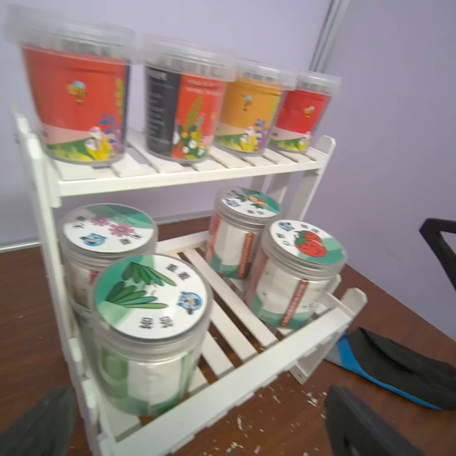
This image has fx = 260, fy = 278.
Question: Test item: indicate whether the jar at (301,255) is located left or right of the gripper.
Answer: right

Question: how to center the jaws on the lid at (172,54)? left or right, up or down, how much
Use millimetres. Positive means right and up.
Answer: (-12, 115)

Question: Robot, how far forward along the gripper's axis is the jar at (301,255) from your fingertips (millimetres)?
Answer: 143

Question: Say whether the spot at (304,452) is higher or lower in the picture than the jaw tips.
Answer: lower

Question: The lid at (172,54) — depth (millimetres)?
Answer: 153

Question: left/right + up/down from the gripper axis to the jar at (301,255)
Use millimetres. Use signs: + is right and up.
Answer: (100, -24)

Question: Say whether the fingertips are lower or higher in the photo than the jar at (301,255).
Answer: lower

